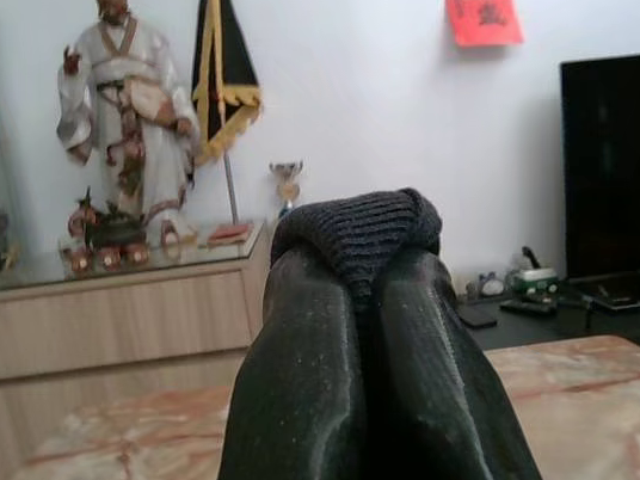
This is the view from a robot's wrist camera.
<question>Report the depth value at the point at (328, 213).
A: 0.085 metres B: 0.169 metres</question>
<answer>A: 0.085 metres</answer>
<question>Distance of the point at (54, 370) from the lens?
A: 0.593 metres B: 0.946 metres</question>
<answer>B: 0.946 metres</answer>
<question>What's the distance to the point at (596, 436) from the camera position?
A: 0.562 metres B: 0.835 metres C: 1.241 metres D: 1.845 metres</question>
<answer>A: 0.562 metres</answer>
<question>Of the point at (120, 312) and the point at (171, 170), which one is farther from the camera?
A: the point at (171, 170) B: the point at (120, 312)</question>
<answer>A: the point at (171, 170)</answer>
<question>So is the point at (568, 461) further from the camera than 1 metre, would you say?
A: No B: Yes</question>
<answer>A: No</answer>
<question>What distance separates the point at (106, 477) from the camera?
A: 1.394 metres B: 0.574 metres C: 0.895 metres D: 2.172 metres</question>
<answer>B: 0.574 metres</answer>
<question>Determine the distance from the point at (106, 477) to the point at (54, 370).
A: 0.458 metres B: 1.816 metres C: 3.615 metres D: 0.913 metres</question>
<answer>A: 0.458 metres</answer>
